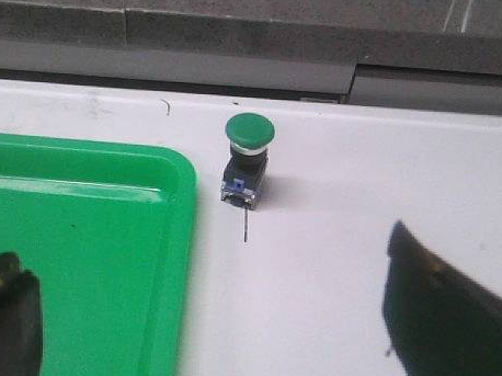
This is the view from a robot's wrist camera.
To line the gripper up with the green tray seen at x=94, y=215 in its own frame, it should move 88 mm left and 139 mm down.
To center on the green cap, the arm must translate right.
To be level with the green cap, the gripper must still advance 288 mm.
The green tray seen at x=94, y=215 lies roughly 332 mm from the fingertips.
